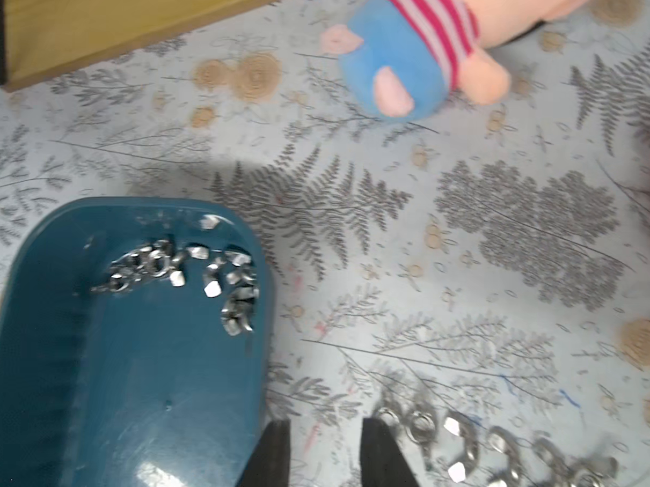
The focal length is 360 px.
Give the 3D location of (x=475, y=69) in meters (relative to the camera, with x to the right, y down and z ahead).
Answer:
(0.094, -0.102, 0.225)

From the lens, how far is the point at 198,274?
271mm

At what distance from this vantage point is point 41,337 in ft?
0.787

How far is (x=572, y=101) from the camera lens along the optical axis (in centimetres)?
26.6

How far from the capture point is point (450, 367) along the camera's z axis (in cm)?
24.1

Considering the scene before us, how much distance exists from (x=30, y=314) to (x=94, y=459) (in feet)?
0.343

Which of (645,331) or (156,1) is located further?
(156,1)

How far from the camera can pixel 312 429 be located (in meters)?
0.243

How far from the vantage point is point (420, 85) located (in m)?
0.226

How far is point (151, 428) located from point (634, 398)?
0.313 meters

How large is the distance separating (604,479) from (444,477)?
0.092 metres

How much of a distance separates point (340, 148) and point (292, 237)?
75mm

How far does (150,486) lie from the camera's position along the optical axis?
24.7 centimetres

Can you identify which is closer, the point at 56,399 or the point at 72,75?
the point at 56,399

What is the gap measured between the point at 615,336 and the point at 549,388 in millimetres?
53

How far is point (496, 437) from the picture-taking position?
0.738 ft

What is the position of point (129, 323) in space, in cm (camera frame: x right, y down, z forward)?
(-14.6, 5.5, 27.1)

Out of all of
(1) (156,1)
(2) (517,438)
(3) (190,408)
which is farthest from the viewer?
(1) (156,1)

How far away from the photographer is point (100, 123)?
1.042ft

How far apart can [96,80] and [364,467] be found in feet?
1.238

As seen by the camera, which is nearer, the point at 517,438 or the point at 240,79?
the point at 517,438

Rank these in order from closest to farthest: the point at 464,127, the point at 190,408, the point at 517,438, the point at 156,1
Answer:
the point at 517,438, the point at 190,408, the point at 464,127, the point at 156,1

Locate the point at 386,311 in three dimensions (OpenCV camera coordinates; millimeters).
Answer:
(43, 44, 253)
